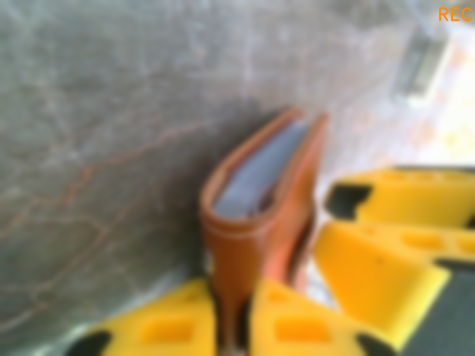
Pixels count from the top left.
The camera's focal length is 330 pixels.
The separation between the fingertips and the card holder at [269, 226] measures 34mm.
